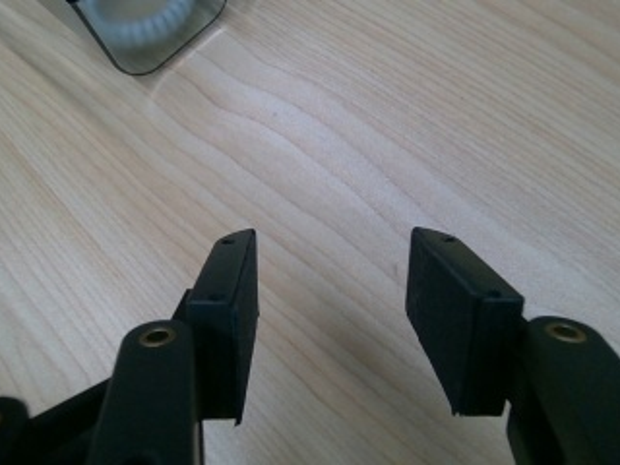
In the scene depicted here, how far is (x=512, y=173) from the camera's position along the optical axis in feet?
0.503

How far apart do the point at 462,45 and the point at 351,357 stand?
5.18 inches

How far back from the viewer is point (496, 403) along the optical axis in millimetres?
76

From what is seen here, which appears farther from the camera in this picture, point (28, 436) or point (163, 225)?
point (163, 225)

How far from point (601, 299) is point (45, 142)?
21.1 cm

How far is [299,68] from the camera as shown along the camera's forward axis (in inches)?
6.78

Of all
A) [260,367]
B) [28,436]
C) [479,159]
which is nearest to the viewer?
[28,436]

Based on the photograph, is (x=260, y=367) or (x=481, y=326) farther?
(x=260, y=367)

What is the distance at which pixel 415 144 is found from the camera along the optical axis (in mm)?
159

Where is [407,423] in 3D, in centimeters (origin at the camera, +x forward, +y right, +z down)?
(12.8, 3.0, 5.8)

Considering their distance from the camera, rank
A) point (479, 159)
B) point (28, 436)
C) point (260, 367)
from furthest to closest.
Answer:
1. point (479, 159)
2. point (260, 367)
3. point (28, 436)

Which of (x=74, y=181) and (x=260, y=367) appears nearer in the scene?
(x=260, y=367)

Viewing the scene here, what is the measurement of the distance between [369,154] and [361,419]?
0.091 metres

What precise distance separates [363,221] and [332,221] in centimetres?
1.1

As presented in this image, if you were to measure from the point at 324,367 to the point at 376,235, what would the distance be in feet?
0.156

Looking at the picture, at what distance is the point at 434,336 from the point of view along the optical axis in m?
0.086

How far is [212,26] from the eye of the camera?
0.595 feet

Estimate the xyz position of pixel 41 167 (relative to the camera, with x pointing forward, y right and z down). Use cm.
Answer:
(16.3, -10.6, -2.6)

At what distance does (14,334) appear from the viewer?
0.141 metres

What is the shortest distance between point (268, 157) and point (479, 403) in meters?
0.112

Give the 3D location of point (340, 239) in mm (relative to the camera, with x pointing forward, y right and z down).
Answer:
(148, 10, 2)

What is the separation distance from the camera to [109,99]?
0.564 ft

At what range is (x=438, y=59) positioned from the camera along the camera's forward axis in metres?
0.171
